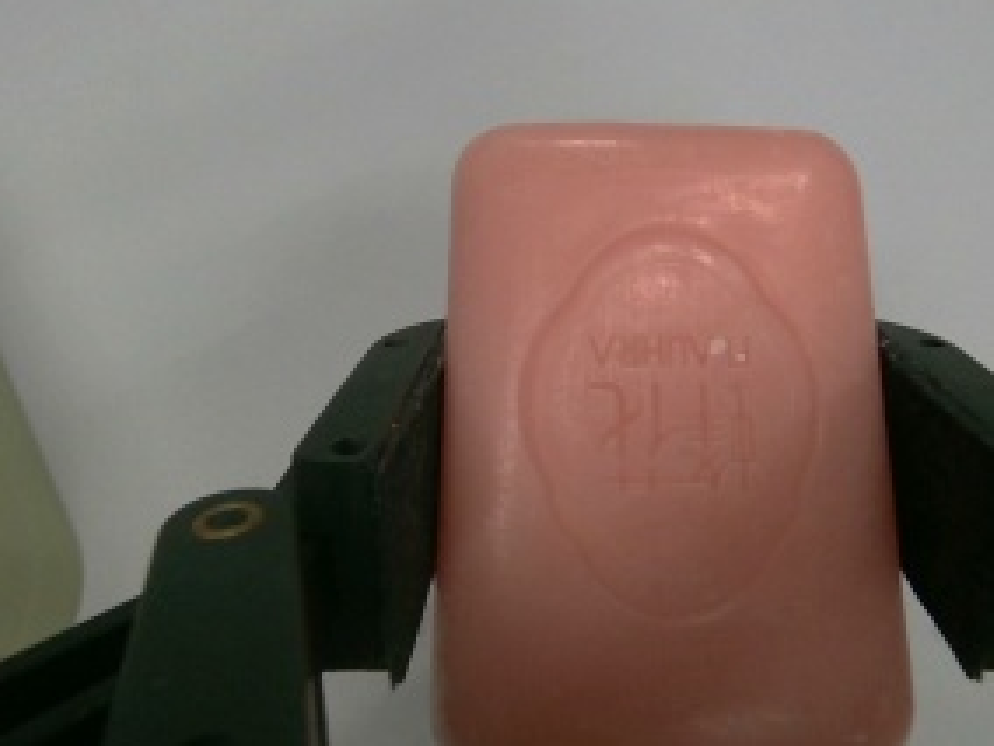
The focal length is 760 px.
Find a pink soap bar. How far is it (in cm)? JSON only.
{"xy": [670, 618], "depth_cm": 7.6}
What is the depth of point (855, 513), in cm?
7.9
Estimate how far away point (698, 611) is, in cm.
7.6
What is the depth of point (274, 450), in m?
0.146
